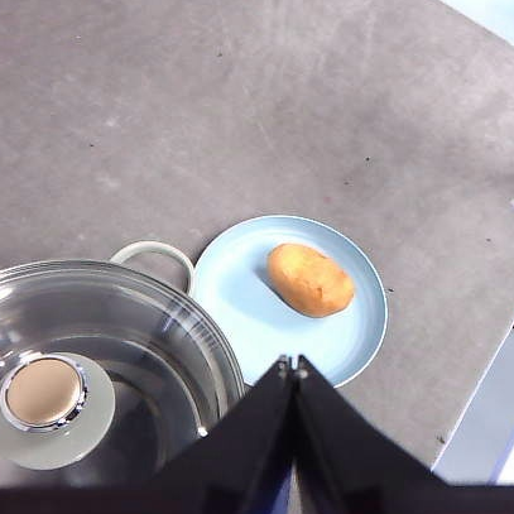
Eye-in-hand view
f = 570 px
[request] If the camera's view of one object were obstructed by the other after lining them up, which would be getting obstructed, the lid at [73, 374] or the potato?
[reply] The potato.
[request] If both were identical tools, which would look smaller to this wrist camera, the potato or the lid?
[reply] The potato.
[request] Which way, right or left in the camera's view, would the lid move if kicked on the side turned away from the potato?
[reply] Right.
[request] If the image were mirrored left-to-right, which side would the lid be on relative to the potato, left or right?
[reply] Right.
